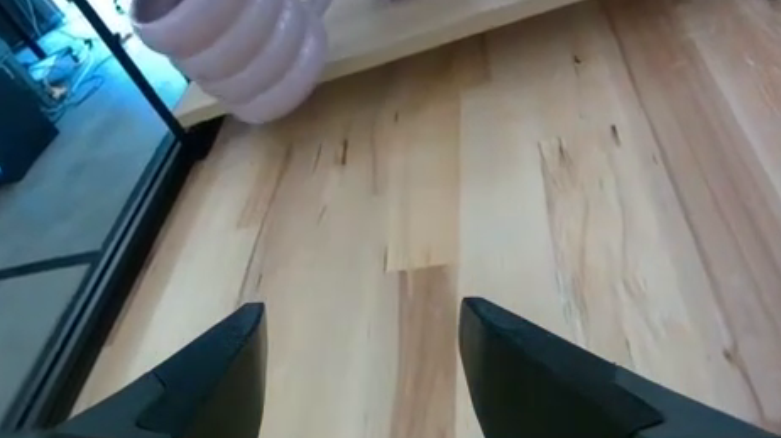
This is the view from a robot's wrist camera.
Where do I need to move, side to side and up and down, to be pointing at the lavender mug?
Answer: Move 6 centimetres to the left and 6 centimetres up.
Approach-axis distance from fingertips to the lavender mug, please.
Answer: Around 24 centimetres forward.
